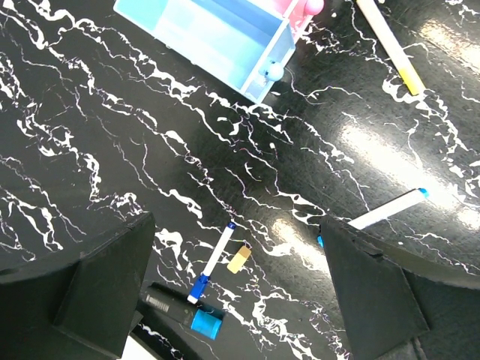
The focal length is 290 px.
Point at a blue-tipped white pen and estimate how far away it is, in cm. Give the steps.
Location: (202, 281)
Opposite edges: (191, 302), (233, 223)
Size in pixels = √((233 - 191)² + (302 - 223)²) = 89 px
Physical size ≈ 11.3 cm
Depth = focal length · physical size / size in pixels = 290 · 11.3 / 89 = 36.8 cm
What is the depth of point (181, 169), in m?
0.365
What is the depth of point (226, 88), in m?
0.347
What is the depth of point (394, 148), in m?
0.311
